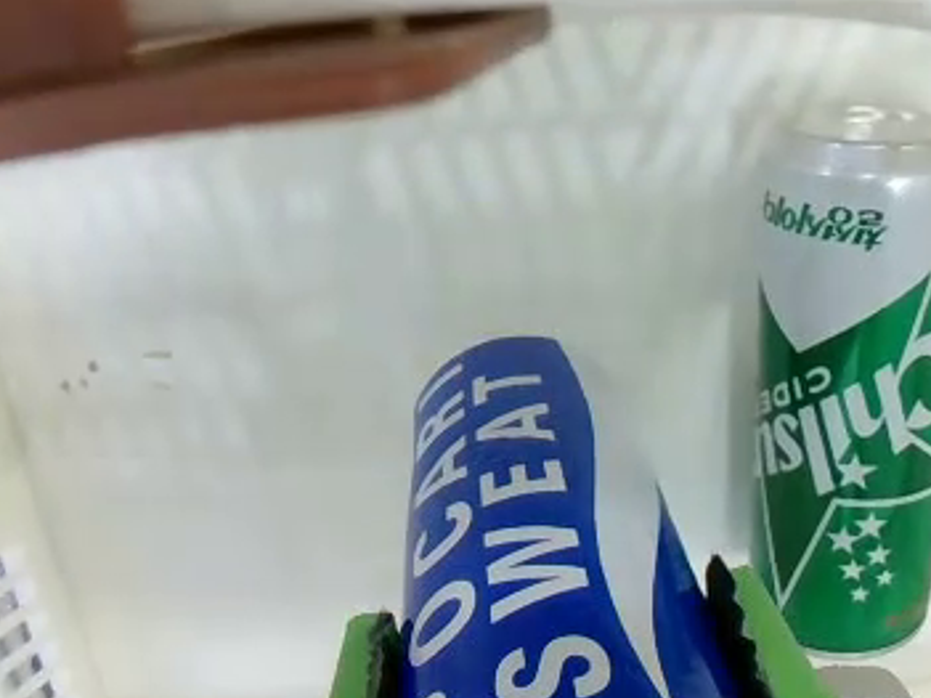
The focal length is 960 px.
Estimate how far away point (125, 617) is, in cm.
28.5
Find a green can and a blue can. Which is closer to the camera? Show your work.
Green can: pixel (863, 415), depth ~ 20.5 cm
Blue can: pixel (539, 619), depth ~ 11.7 cm
Comparison: 11.7 < 20.5
Answer: blue can
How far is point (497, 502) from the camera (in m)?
0.144
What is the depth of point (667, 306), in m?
0.247
